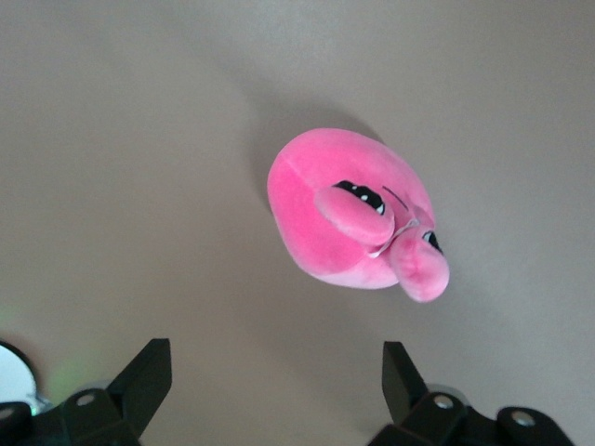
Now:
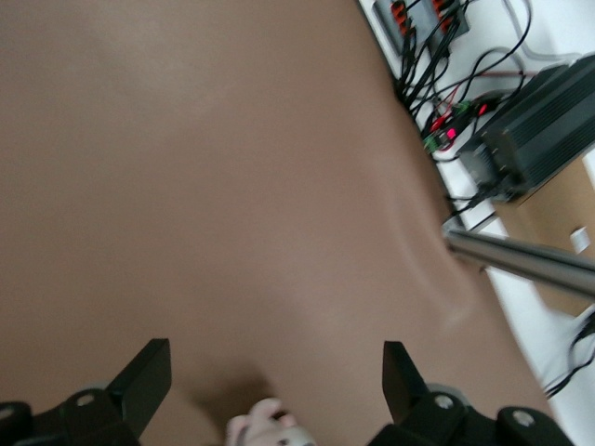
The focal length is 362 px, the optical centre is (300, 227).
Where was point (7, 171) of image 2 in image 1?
[191, 247]
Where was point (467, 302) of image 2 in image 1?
out of view
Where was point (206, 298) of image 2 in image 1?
hidden
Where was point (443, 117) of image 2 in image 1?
out of view
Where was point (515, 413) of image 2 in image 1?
on the gripper
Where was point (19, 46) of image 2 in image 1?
[189, 115]
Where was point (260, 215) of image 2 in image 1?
[468, 278]
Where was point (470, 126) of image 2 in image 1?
out of view
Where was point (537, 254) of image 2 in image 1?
out of view
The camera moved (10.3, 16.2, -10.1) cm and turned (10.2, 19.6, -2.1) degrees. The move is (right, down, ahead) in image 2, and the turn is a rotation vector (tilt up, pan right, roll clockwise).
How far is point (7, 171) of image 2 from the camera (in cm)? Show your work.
Same point in image 1: (191, 247)
Lens distortion: small
With the camera's turn undone = (191, 247) rotated by (-10.2, -19.6, 2.1) degrees = (25, 316)
Disparity in y = 316 - 171 = 145 px
Pixels from centre = 316 - 227 = 89 px
Depth = (focal length * move down - pixels from centre * move ahead) / disparity = (362 * 16.2 - 89 * (-10.1)) / 145 = (5864.4 - (-898.9)) / 145 = 6763.3 / 145 = 46.6 cm
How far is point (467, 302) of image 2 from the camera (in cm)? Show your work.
Same point in image 1: out of view, so can't triangulate
Depth by eye ≈ 71.6 cm
